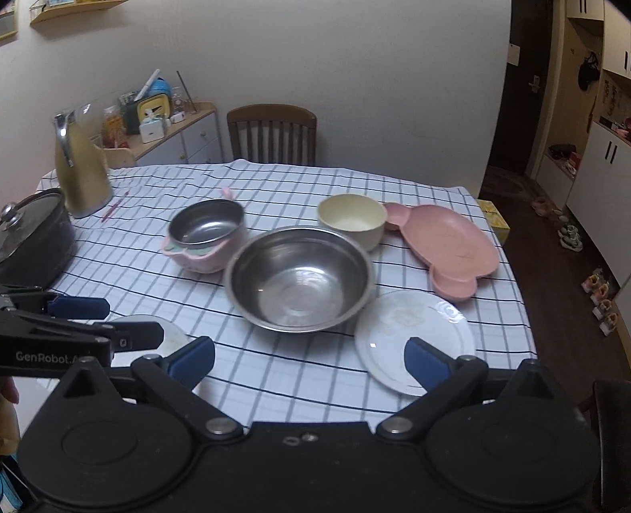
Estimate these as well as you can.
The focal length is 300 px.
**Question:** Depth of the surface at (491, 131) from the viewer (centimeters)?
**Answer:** 107.1

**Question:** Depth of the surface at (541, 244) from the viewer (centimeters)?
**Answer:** 170.1

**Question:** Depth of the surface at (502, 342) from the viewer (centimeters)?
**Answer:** 33.8

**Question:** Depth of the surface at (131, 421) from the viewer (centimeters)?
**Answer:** 4.8

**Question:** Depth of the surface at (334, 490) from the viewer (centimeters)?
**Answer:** 3.8

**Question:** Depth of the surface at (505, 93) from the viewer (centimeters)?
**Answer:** 208.0

